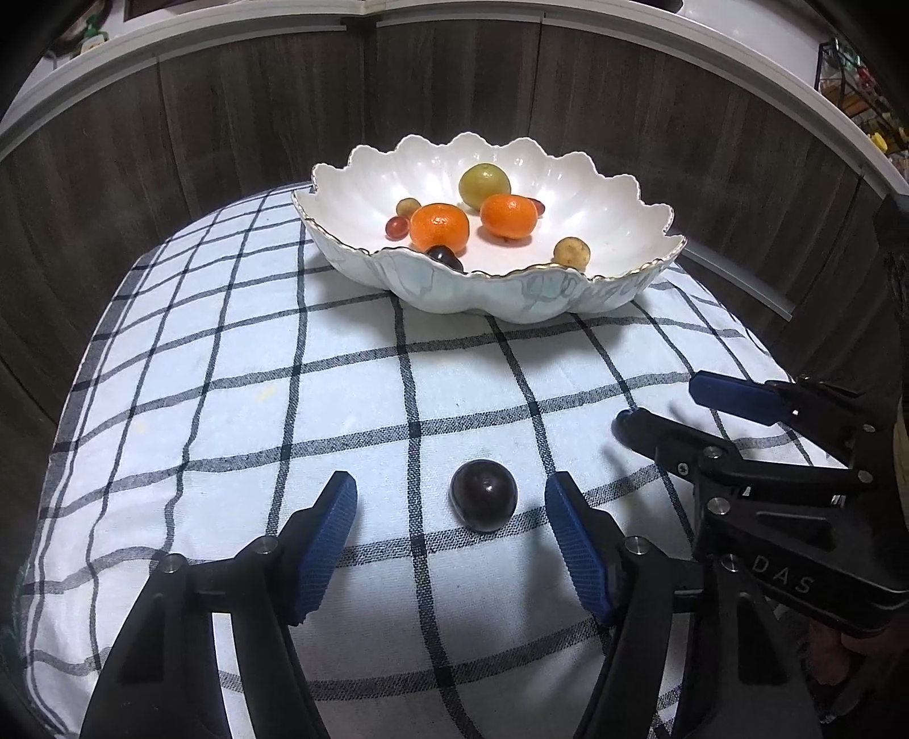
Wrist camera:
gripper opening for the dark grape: 2.6cm
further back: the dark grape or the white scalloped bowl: the white scalloped bowl
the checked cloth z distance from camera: 16.8cm
